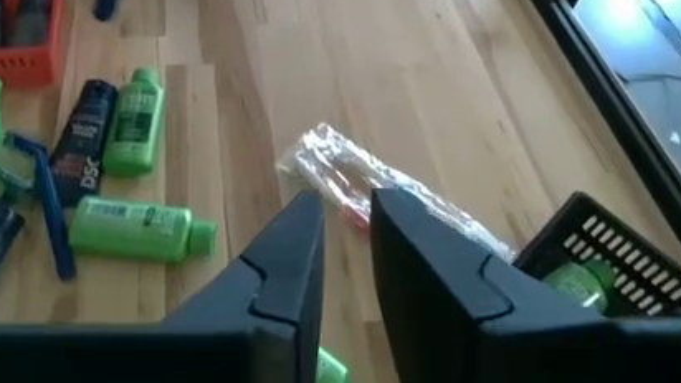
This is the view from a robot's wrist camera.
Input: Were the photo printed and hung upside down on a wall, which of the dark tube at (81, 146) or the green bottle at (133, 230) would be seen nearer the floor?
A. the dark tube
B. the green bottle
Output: A
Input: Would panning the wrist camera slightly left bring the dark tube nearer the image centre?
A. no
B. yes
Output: B
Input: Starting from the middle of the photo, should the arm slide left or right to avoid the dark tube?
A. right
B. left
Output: A
